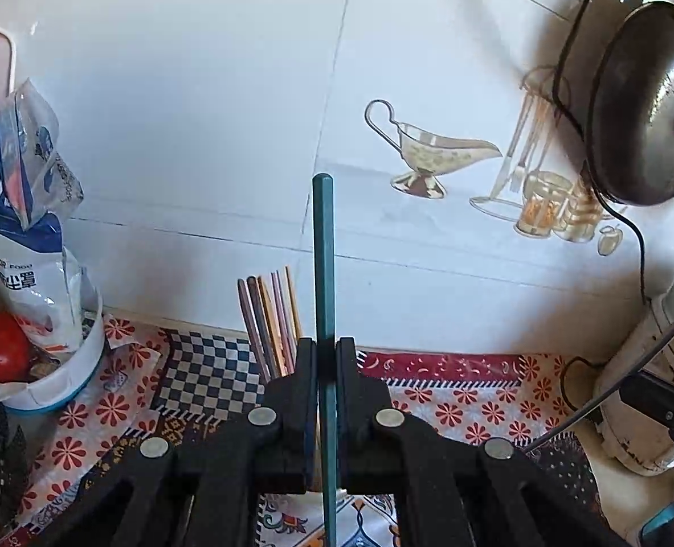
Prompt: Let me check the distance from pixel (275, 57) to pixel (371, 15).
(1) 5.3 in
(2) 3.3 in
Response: 2

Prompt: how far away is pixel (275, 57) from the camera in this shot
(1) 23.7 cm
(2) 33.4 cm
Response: 1

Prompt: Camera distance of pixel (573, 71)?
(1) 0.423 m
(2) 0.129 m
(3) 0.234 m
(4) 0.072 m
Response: 3

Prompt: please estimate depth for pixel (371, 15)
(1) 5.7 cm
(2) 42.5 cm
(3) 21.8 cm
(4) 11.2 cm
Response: 3

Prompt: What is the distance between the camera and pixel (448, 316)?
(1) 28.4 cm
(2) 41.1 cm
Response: 2

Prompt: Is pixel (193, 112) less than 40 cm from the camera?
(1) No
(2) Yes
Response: 2

